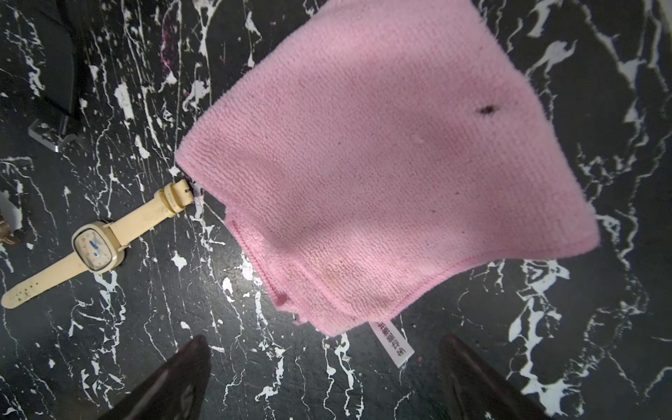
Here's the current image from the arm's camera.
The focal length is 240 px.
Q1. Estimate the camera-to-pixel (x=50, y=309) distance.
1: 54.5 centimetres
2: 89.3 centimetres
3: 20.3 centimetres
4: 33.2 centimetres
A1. 3

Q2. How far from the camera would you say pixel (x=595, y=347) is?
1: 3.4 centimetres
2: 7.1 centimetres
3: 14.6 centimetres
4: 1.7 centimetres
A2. 3

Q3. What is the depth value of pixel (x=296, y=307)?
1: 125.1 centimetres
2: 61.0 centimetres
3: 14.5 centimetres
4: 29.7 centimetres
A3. 3

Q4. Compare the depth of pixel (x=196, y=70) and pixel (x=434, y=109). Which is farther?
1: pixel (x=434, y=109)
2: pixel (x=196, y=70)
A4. 2

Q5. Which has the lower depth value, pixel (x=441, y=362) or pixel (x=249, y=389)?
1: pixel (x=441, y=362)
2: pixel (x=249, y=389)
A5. 1

